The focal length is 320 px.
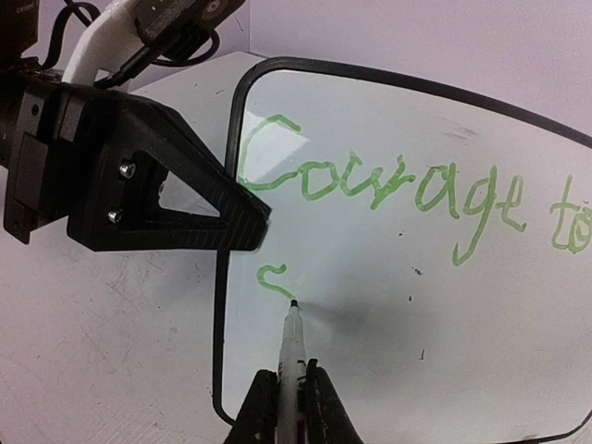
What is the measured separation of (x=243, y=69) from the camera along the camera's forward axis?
2.008 ft

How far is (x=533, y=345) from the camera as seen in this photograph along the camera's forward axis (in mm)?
132

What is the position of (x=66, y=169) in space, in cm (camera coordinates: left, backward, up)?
(8.7, -10.4, 2.1)

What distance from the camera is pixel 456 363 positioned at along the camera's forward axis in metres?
0.14

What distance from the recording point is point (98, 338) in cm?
22.7

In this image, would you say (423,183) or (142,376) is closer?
(423,183)

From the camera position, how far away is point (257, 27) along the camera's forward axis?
670 mm

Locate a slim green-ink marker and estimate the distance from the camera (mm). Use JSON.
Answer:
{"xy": [294, 347], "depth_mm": 106}

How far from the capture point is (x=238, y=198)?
0.429ft

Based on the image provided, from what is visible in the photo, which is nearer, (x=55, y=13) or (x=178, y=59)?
(x=178, y=59)

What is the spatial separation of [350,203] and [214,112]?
0.41m

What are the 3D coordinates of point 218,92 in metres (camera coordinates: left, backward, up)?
(0.125, -0.533, 0.234)

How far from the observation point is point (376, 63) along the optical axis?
21.50 inches

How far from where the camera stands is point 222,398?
0.17 m

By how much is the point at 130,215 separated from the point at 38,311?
0.710ft

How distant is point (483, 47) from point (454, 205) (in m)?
0.46

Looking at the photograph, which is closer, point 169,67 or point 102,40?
point 102,40

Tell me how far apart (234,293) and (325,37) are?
60.7cm
